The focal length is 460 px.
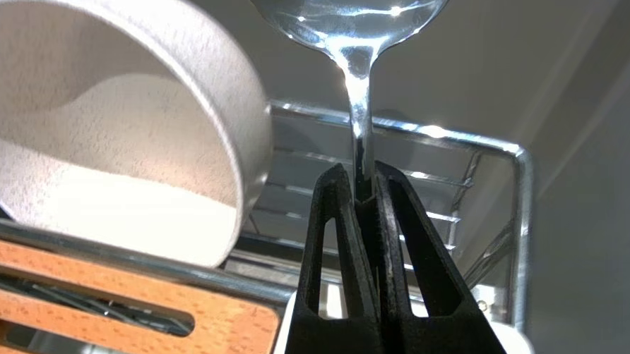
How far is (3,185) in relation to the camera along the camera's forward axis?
207 mm

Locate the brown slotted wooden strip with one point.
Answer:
(74, 319)

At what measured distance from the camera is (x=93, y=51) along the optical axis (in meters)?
0.19

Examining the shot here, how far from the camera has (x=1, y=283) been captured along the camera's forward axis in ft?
0.63

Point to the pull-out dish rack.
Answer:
(520, 221)

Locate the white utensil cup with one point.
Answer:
(517, 351)

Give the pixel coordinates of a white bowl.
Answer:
(103, 121)

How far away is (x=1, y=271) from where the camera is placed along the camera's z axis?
19.1 centimetres

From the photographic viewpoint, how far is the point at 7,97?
0.19m

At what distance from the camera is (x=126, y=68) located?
0.658 feet
